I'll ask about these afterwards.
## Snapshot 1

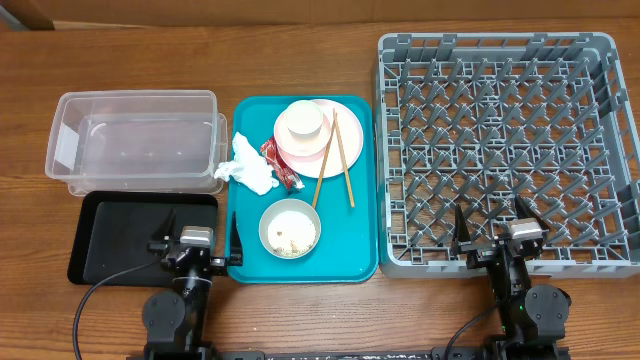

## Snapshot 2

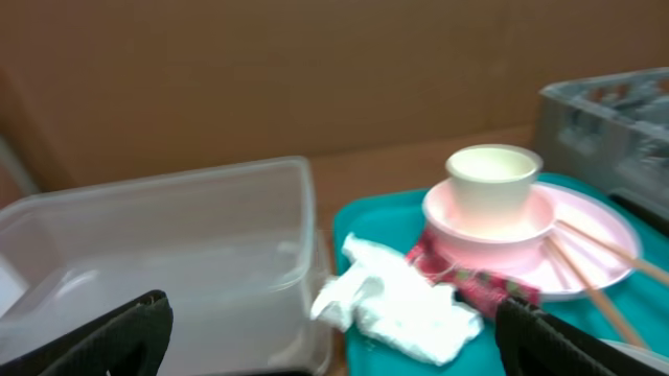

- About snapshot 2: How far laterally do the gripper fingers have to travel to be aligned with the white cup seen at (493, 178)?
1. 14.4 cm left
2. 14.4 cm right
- 2. 14.4 cm right
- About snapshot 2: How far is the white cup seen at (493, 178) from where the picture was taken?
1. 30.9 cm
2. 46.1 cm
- 1. 30.9 cm
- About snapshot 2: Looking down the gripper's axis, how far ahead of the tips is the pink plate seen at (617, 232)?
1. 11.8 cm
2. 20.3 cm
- 2. 20.3 cm
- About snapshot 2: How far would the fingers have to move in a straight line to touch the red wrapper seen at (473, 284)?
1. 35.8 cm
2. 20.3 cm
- 2. 20.3 cm
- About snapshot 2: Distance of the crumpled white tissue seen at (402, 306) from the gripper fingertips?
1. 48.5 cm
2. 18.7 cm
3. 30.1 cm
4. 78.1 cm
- 2. 18.7 cm
